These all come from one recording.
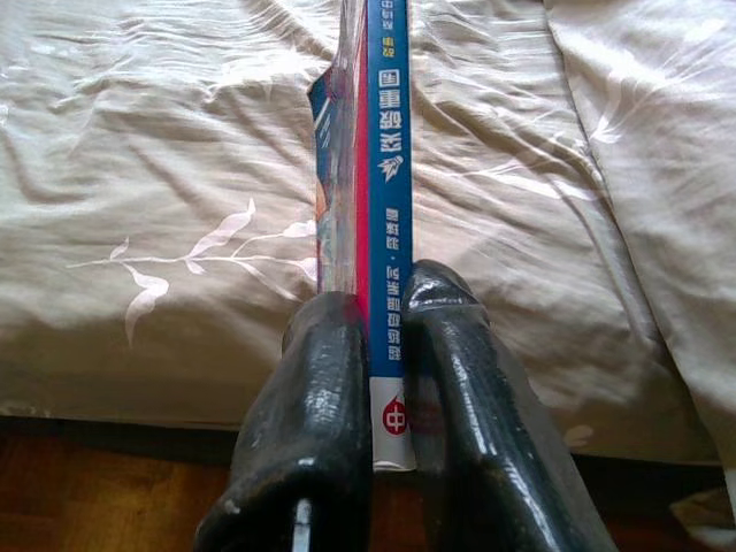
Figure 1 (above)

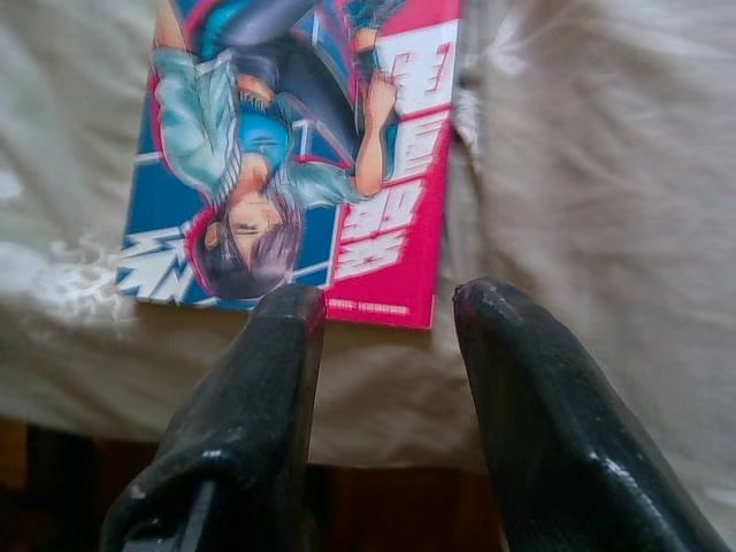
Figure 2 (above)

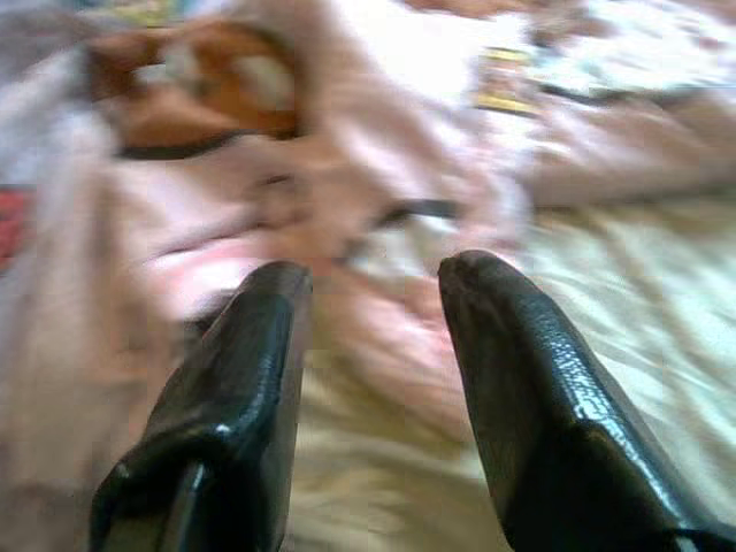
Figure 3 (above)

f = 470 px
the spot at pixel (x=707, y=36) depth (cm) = 44.0
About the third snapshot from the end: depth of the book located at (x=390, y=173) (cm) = 9.3
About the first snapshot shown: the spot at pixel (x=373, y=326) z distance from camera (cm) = 8.7
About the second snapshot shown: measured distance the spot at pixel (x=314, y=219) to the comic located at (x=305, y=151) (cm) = 3.3
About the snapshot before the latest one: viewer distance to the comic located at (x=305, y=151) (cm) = 21.8
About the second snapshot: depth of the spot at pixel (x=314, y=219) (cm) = 21.6
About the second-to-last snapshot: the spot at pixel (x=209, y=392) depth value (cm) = 6.1
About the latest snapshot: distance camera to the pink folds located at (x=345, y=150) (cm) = 25.0
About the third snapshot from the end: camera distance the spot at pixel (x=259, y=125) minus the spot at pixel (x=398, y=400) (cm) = 33.0
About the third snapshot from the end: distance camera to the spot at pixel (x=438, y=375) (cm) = 6.5
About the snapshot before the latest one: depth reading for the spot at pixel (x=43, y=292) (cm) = 21.7
